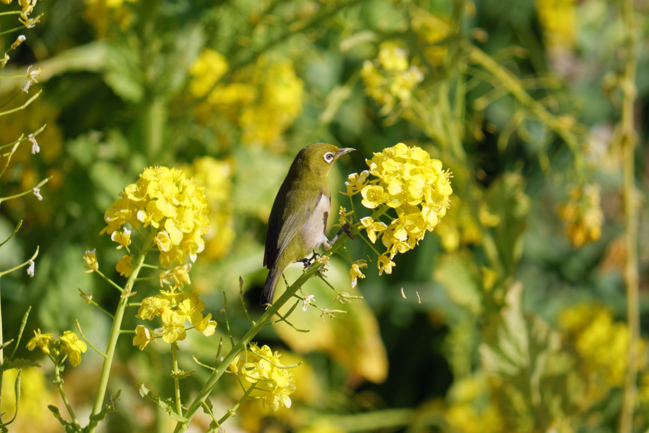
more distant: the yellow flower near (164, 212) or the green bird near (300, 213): the green bird
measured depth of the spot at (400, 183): 51.7 cm
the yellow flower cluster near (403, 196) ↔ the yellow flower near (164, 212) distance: 13.8 cm
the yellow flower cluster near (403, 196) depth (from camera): 51.9 cm
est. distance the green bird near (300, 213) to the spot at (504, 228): 35.6 cm
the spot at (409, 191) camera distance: 51.4 cm
